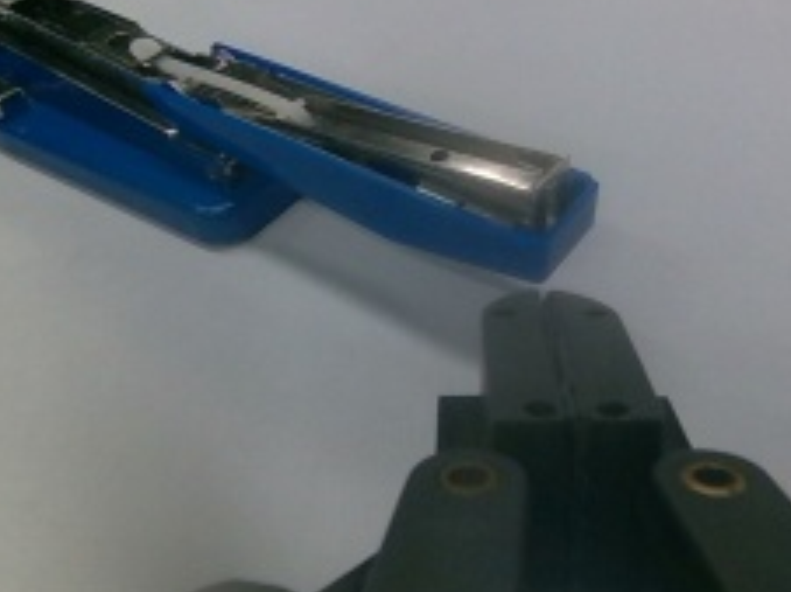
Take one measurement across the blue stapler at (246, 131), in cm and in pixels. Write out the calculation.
Real size: about 4.8 cm
Edges: (205, 244), (272, 63)
Size in pixels = sqrt((272 - 205)^2 + (244 - 63)^2) = 193 px
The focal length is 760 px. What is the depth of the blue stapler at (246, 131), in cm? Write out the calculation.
Depth = focal length * real size / size in pixels = 760 * 4.8 / 193 = 18.9 cm
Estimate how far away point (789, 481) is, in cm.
14.6
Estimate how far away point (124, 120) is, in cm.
20.2
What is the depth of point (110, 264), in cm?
18.9
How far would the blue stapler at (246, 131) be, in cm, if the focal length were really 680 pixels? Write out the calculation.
Depth = focal length * real size / size in pixels = 680 * 4.8 / 193 = 16.9 cm
